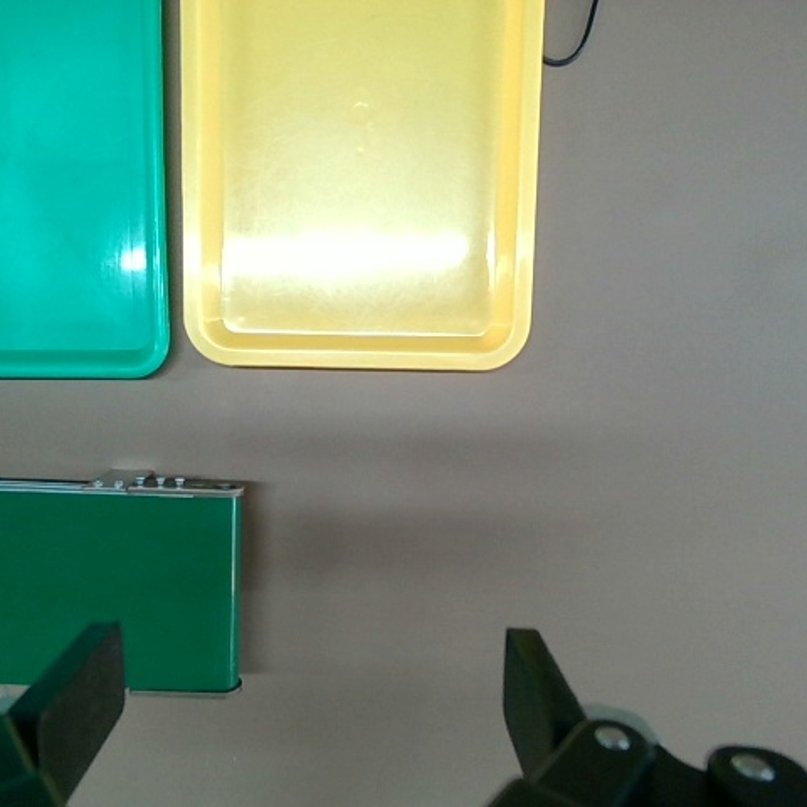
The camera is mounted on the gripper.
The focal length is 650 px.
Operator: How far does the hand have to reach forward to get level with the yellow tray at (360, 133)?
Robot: Approx. 0.369m.
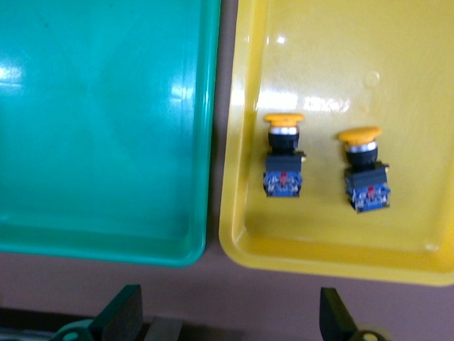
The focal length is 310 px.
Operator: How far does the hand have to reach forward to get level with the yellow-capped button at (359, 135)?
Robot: Approx. 0.129m.
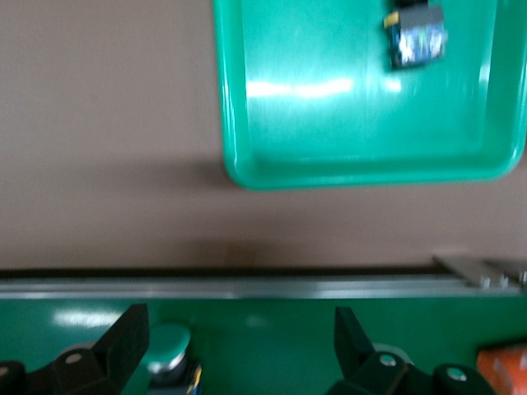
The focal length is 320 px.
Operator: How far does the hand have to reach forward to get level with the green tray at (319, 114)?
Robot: Approx. 0.135m.
